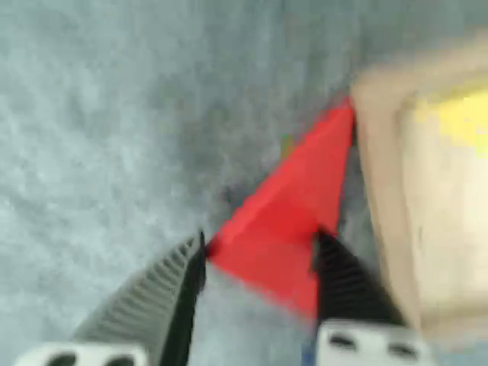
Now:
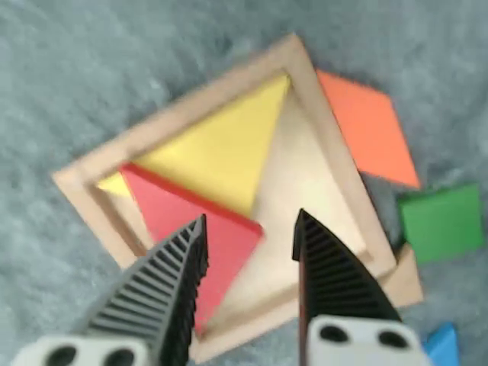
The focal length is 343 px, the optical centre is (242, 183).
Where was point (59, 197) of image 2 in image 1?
[348, 90]
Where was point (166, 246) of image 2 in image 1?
on the gripper
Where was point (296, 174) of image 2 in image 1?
out of view
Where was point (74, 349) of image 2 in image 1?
on the gripper
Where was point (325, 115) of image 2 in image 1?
out of view
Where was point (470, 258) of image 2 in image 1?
out of view
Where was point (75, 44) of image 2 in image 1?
out of view
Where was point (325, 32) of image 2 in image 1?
out of view
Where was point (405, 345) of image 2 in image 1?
on the gripper
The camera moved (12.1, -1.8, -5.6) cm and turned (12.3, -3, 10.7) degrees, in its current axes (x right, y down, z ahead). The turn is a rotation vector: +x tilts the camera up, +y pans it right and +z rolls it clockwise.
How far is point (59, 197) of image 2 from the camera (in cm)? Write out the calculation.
Same point in image 1: (348, 90)
Lens distortion: small
With the camera's turn undone = (348, 90) rotated by (-12.3, 3, -10.7) degrees = (351, 145)
Disparity in x = 351 - 59 = 292 px
Pixels from centre = 351 - 242 = 109 px
Depth = (focal length · move right - pixels from centre · move ahead) / disparity = (343 · 12.1 - 109 · (-5.6)) / 292 = (4150.3 - (-610.4)) / 292 = 4760.7 / 292 = 16.3 cm
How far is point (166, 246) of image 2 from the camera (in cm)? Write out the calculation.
Same point in image 1: it moves with the camera, so can't triangulate
Depth ≈ 10.6 cm
